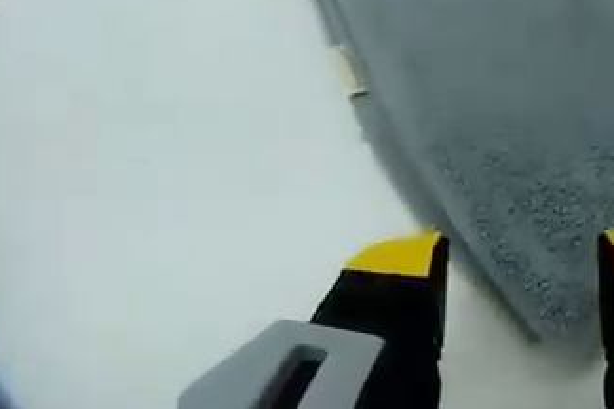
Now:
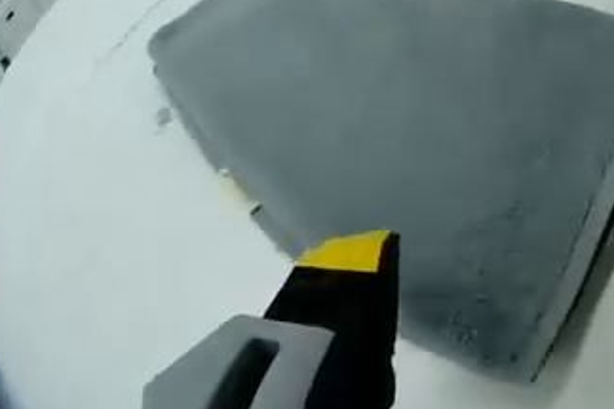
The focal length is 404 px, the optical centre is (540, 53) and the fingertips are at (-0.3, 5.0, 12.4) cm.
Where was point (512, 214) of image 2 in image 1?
out of view
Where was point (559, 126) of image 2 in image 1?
out of view
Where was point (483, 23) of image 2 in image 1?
out of view
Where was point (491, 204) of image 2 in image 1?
[603, 184]
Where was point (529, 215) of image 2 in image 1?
out of view
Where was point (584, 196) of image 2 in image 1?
out of view
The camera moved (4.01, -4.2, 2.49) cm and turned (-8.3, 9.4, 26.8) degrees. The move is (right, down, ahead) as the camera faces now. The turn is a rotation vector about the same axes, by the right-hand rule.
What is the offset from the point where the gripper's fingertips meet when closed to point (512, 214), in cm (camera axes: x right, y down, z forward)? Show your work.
Same point in image 1: out of view, so can't triangulate
Depth by eye ≈ 15.7 cm
Right of the camera ≈ -1.2 cm
Down from the camera ≈ 6.6 cm
From the fingertips = (right, down, depth) - fingertips = (-1.2, 6.6, 15.7) - (-0.3, 5.0, 12.4) = (-0.9, 1.6, 3.3) cm
If I closed now, would that point be between the fingertips? no
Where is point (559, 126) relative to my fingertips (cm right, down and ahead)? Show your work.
Same point in image 1: out of view, so can't triangulate
Depth by eye ≈ 18.4 cm
Right of the camera = (x - centre x) · depth / focal length = (559 - 540) · 18.4 / 404 = 0.9 cm
Down from the camera = (y - centre y) · depth / focal length = (126 - 53) · 18.4 / 404 = 3.3 cm
From the fingertips = (right, down, depth) - fingertips = (0.9, 3.3, 18.4) - (-0.3, 5.0, 12.4) = (1.2, -1.7, 6.0) cm
If I closed now, would that point be between the fingertips? no
